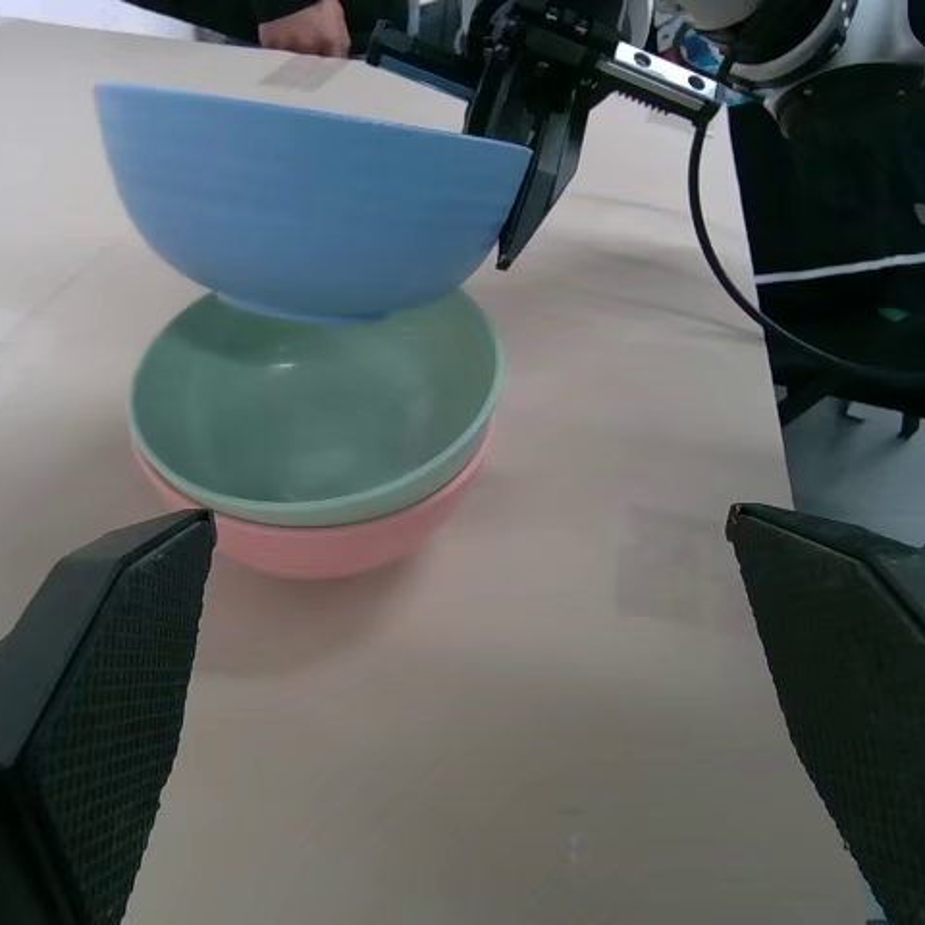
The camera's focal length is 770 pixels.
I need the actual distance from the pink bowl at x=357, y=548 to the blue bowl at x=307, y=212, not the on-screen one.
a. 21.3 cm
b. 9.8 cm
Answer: b
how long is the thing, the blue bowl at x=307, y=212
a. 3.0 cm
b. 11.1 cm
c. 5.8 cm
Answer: b
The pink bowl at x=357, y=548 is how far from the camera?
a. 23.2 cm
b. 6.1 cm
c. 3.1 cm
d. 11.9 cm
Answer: a
